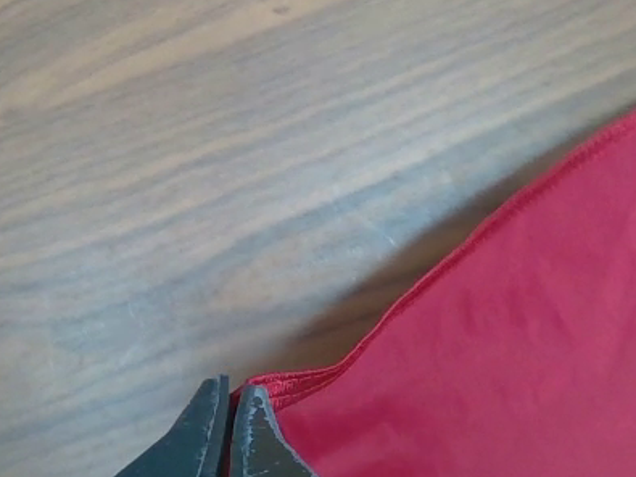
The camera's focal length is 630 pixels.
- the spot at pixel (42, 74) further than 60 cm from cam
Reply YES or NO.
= NO.
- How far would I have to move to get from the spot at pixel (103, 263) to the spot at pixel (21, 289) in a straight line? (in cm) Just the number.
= 3.3
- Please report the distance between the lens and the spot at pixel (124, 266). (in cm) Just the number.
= 24.0
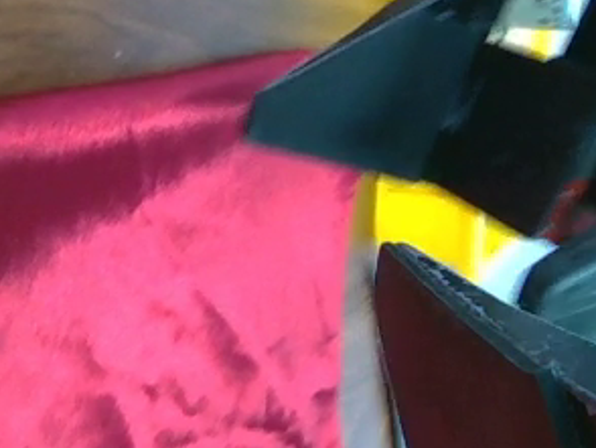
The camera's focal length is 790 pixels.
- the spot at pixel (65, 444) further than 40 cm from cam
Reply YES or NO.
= NO.
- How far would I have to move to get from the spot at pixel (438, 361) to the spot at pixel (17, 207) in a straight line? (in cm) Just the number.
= 11.2
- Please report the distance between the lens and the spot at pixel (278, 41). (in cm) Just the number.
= 32.5
